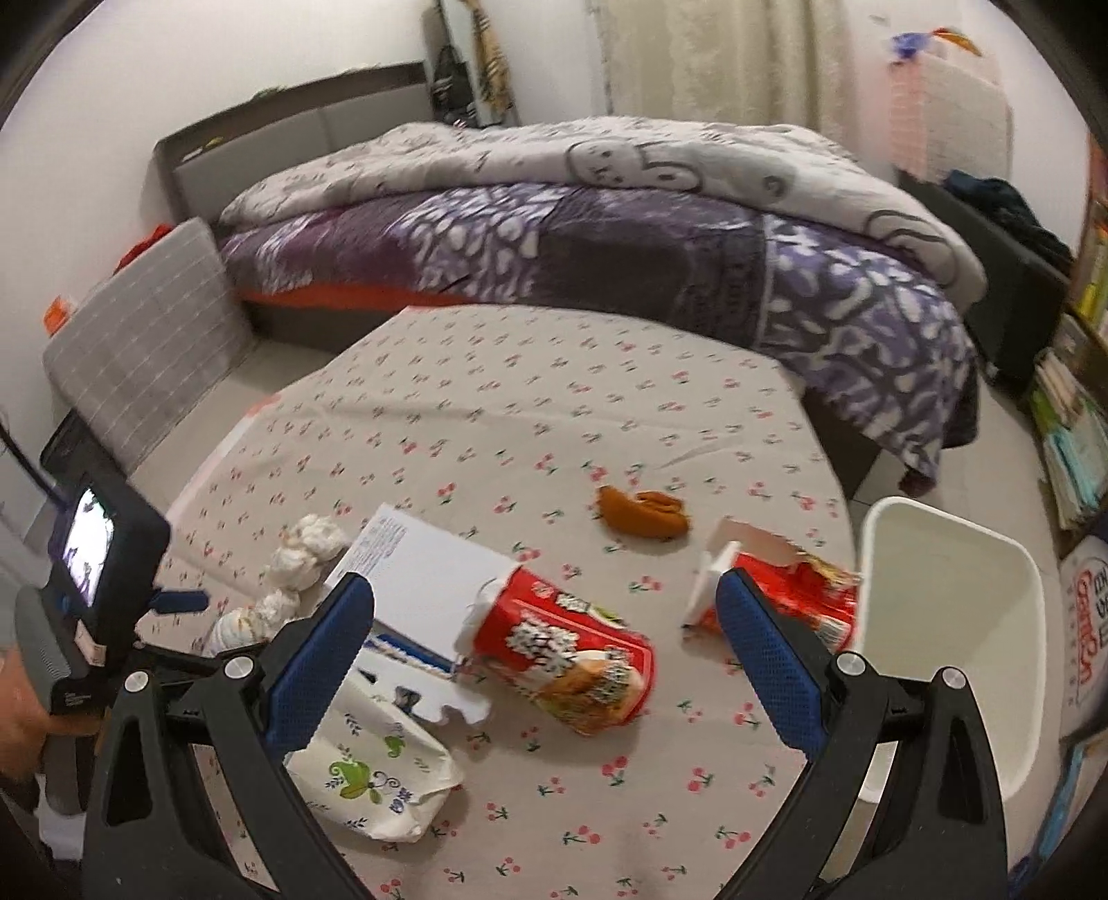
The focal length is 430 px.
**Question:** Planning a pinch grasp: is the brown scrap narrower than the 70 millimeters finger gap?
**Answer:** yes

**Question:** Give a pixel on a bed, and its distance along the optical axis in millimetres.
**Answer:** (623,229), 421 millimeters

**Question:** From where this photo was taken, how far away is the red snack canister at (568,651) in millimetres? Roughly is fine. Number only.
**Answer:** 168

